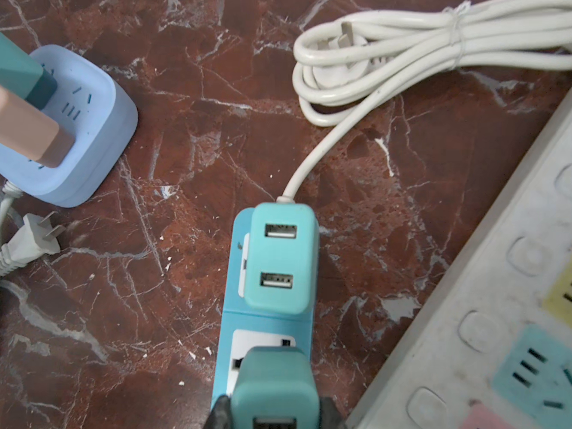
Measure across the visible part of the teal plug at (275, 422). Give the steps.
True span ~ 2.4 cm
Edges: (233, 422), (318, 422)
Apparent span = 318 - 233 = 85 px
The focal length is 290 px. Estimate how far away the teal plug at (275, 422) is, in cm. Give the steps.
Depth = focal length * true span / apparent span = 290 * 2.4 / 85 = 8.2 cm
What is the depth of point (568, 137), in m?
0.147
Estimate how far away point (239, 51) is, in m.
0.228
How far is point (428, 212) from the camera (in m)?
0.180
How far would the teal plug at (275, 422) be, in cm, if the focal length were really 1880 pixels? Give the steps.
Depth = focal length * true span / apparent span = 1880 * 2.4 / 85 = 53.1 cm
